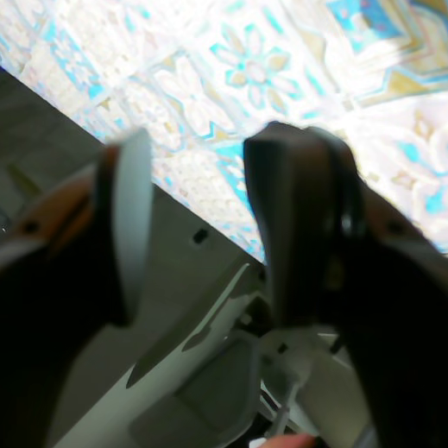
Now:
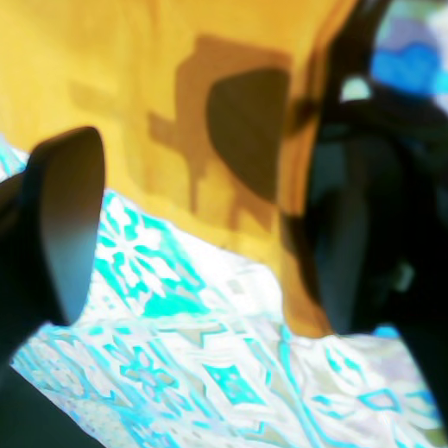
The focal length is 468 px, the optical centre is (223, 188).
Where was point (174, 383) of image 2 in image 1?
[286, 65]
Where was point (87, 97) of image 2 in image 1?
out of view
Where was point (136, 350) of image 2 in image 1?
[247, 34]
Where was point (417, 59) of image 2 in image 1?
out of view
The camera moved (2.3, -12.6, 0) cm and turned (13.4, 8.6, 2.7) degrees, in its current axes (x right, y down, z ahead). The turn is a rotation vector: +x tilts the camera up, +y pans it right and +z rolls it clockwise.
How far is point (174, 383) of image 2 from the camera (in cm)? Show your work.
Same point in image 1: (286, 65)
Lens distortion: small
Corrected for the turn = (286, 65) rotated by (-13.4, -8.6, -2.7) degrees = (211, 177)
Shift in y = 177 - 383 = -206 px
Pixels from centre = 177 - 188 = -11 px
Depth = (focal length * move down - pixels from centre * move ahead) / shift = (468 * (-12.6) - (-11) * 0) / (-206) = (-5896.8 - 0) / (-206) = -5896.8 / (-206) = 28.6 cm
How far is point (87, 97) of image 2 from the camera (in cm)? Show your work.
Same point in image 1: out of view, so can't triangulate
Depth ≈ 17.2 cm
